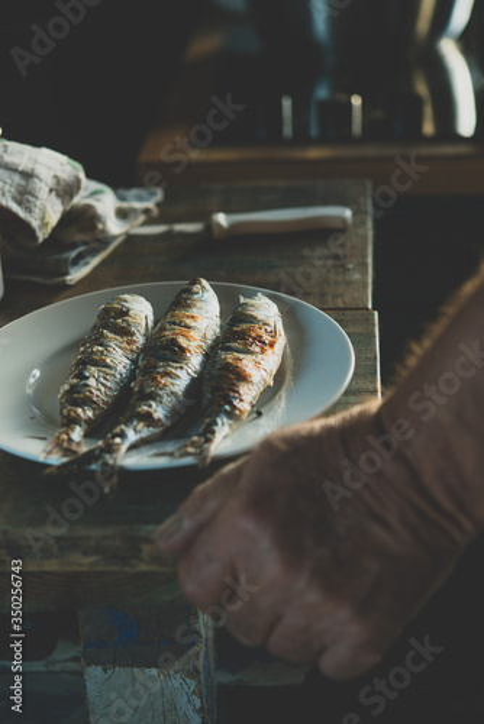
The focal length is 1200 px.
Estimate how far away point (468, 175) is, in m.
1.23
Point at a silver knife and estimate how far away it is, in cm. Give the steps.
Pixel: (261, 220)
Edge pixels: (131, 232), (351, 215)
Span in pixels = √((351 − 131)² + (232 − 215)²) = 221 px
Real span ≈ 17.0 cm
Depth = focal length × real span ÷ span in pixels = 1200 × 17.0 ÷ 221 = 92.3 cm
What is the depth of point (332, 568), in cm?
53.2
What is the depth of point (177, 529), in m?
0.56
